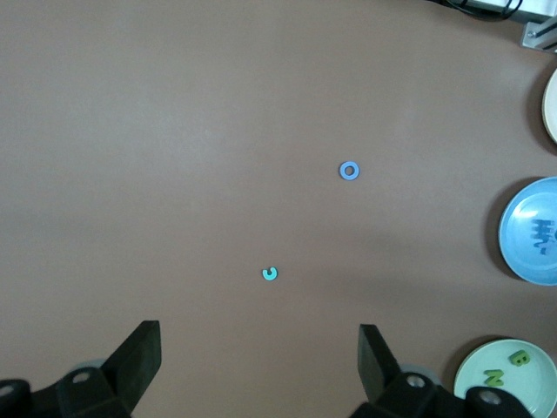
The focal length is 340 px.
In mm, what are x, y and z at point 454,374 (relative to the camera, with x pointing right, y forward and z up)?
(335, 646, -313)

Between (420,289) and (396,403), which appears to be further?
(420,289)

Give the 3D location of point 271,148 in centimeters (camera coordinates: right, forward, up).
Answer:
(-1.8, 60.0, 11.4)

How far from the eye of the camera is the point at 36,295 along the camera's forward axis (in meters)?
0.614

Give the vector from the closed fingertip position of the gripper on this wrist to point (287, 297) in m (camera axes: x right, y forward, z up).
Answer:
(0.022, 0.461, -0.094)

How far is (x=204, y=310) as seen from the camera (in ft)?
2.045

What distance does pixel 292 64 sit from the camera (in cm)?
58.8

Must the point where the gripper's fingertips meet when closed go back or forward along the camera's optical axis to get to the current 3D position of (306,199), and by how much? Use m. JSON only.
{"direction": "forward", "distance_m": 0.446}

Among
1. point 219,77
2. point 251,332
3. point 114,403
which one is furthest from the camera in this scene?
point 251,332

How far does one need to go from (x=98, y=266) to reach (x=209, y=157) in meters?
0.284

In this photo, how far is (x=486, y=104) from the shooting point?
0.602 m

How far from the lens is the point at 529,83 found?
1.971 feet

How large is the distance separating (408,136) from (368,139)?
0.239ft

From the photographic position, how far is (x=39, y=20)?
1.873 ft

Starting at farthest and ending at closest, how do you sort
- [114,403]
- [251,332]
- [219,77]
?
[251,332]
[219,77]
[114,403]

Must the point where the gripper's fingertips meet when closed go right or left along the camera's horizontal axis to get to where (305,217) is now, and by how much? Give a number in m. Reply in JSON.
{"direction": "right", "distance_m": 0.055}

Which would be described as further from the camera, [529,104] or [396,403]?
[529,104]

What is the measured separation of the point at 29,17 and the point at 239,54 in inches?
14.19

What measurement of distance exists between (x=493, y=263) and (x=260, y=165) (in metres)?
0.471

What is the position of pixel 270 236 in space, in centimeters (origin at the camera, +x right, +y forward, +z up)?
(-2.0, 61.4, -4.3)

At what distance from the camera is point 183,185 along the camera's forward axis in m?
0.602

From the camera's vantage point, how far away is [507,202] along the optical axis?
2.033ft

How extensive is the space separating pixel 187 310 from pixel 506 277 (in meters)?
0.602

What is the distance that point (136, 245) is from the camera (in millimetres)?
609

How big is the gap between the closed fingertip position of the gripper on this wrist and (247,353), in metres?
0.513

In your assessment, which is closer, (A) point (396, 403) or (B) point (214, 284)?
(A) point (396, 403)

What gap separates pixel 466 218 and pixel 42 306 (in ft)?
2.626
